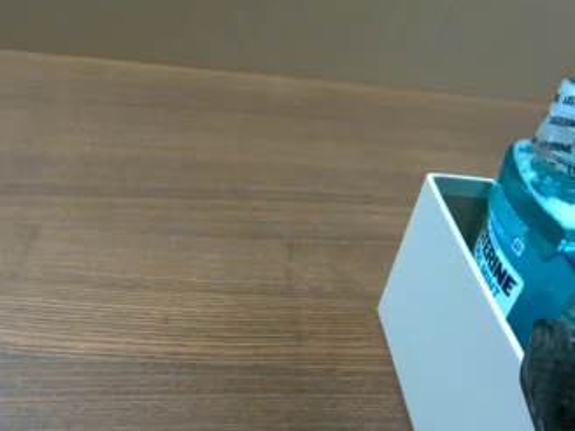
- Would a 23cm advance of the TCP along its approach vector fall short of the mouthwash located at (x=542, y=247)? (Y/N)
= N.
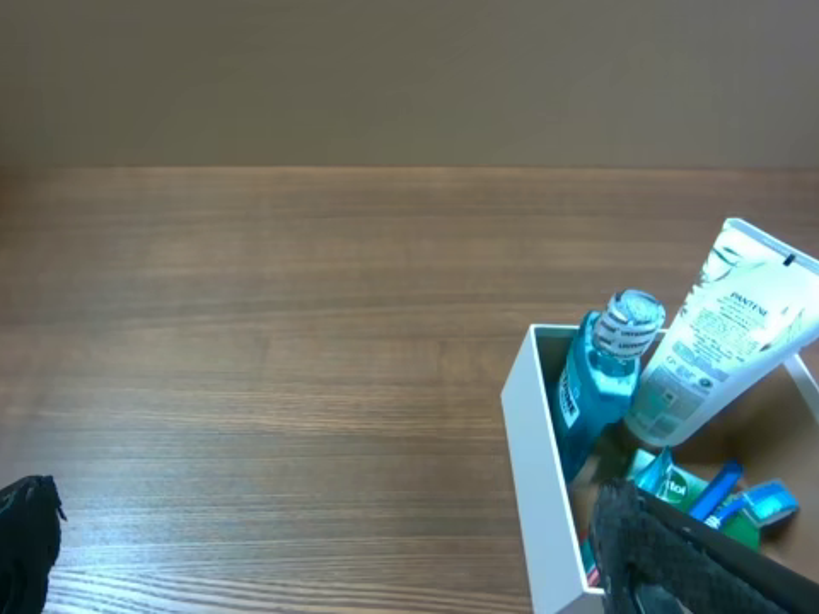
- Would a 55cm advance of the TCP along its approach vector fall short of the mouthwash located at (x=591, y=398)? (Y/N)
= N.
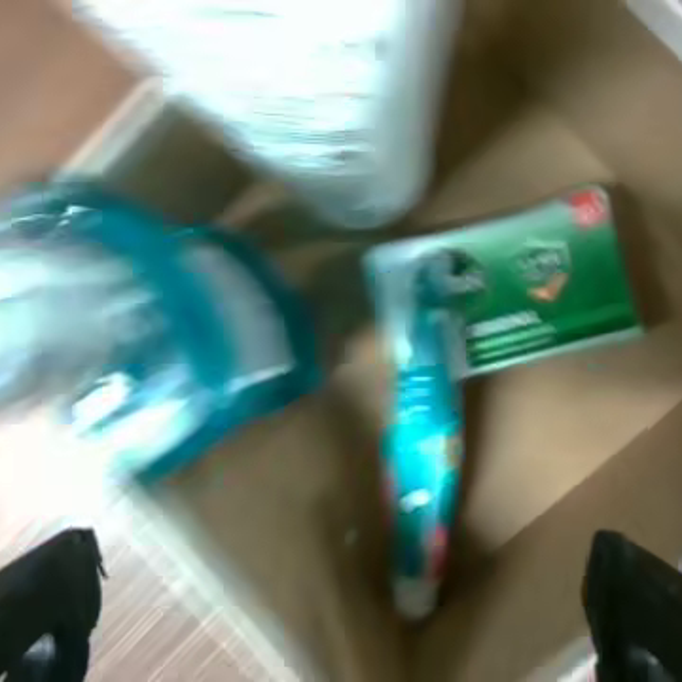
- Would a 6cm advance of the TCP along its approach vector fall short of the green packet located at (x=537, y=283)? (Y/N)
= Y.
